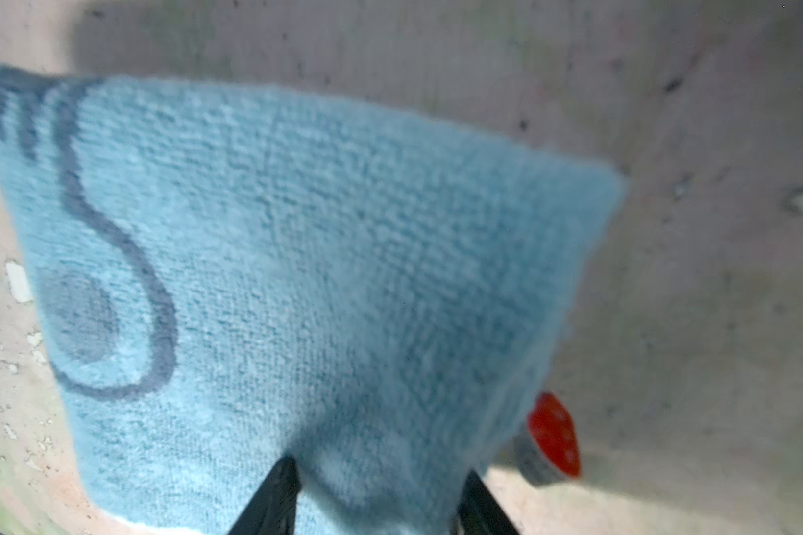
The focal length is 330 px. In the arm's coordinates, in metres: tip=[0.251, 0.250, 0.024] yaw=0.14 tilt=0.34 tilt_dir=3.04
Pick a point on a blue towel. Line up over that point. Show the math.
Blue towel: pixel (235, 326)
Going straight down, the gripper lands at: (364, 471)
Gap right in the image ≈ -0.032 m
Gap up in the image ≈ 0.042 m
Image right, in the arm's axes = (cos(yaw), sin(yaw)) = (cos(0.14), sin(0.14)) = (0.990, 0.140)
Image up, in the arm's axes = (-sin(yaw), cos(yaw)) = (-0.140, 0.990)
Move = gap right × image right + gap up × image up = -0.032 × (0.990, 0.140) + 0.042 × (-0.140, 0.990) = (-0.038, 0.037) m
Target = tip + move = (0.251, 0.250) + (-0.038, 0.037) = (0.213, 0.287) m
Distance to move = √((-0.038)² + 0.037²) = 0.053 m
Lined up before the move (within 0.02 m)? 0.053 ≥ 0.02, so no
